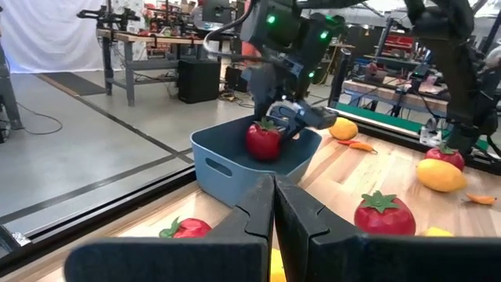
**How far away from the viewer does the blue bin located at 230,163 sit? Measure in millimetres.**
312 mm.

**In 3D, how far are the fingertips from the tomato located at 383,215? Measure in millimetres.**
242 mm.

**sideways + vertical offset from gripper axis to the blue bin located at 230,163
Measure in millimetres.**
Left 37 mm and down 74 mm.

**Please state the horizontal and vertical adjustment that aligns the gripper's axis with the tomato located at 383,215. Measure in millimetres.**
Right 143 mm and down 123 mm.

